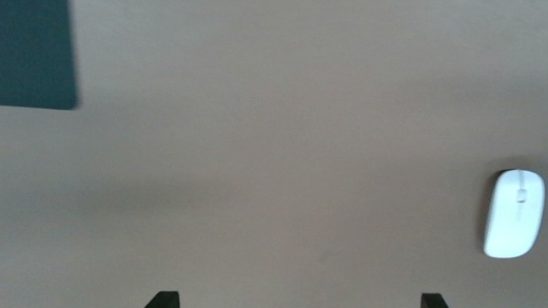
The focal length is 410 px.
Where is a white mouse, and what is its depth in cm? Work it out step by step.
Pixel: (517, 200)
Opposite edges: (507, 257), (523, 170)
Apparent size = √((523 − 507)² + (257 − 170)²) = 88 px
True size ≈ 10.7 cm
Depth = focal length × true size / apparent size = 410 × 10.7 / 88 = 49.9 cm
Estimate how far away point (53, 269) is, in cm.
48.2
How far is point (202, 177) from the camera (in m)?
0.459
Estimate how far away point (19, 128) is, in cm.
43.4
